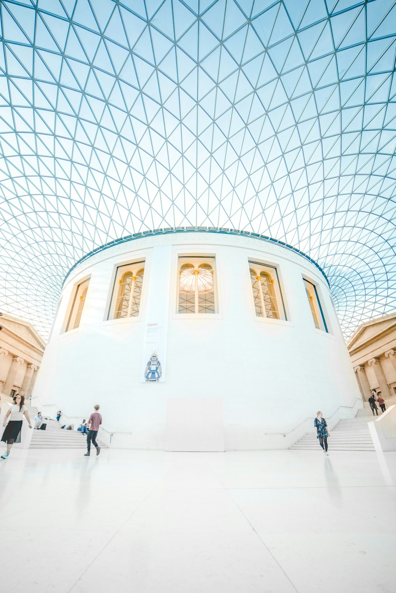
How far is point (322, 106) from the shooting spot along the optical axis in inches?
773

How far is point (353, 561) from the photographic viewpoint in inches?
77.4

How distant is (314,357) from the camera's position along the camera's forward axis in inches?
852

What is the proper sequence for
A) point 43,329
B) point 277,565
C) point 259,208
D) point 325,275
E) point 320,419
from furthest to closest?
point 43,329
point 325,275
point 259,208
point 320,419
point 277,565

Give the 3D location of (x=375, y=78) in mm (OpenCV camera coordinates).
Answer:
(12791, -15735, 17797)

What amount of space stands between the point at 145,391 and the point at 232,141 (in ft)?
72.9

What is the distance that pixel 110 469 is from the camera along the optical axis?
23.4ft

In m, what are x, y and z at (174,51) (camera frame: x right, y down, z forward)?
(-1.66, -17.00, 17.11)

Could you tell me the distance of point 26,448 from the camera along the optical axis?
495 inches

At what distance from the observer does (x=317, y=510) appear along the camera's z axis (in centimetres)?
337

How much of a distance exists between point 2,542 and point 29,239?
3591 cm

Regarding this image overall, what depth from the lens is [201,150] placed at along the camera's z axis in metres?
22.4

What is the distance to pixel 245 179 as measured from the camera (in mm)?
24297

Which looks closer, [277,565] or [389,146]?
[277,565]

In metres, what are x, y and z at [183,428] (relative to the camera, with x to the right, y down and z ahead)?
(-0.92, 8.19, 15.28)

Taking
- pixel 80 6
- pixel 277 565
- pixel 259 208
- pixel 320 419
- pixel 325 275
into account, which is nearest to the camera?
pixel 277 565

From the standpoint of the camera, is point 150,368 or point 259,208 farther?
point 259,208

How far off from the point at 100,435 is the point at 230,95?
27.3 metres

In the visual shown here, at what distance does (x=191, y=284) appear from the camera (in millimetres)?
32219

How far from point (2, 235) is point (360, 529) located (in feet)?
127

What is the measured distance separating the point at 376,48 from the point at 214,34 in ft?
34.9

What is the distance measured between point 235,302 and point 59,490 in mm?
18317

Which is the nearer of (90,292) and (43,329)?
(90,292)
